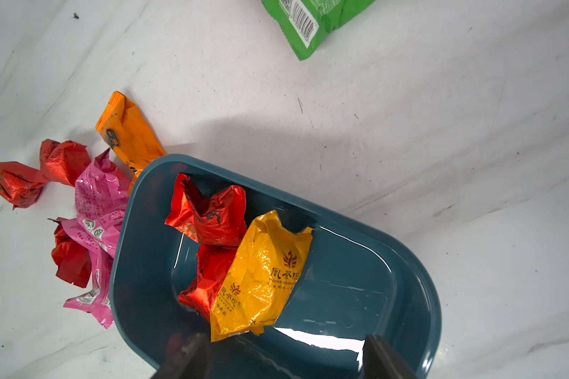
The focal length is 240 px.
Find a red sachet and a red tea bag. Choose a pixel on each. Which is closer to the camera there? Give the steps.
Red sachet: at (210, 220), depth ≈ 20.0 cm
Red tea bag: at (63, 158), depth ≈ 27.3 cm
Depths: 20.0 < 27.3
Closer: red sachet
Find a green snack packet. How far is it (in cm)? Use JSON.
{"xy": [307, 20], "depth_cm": 18.2}
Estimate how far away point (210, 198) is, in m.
0.214
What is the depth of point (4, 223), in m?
0.383
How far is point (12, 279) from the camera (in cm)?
37.6
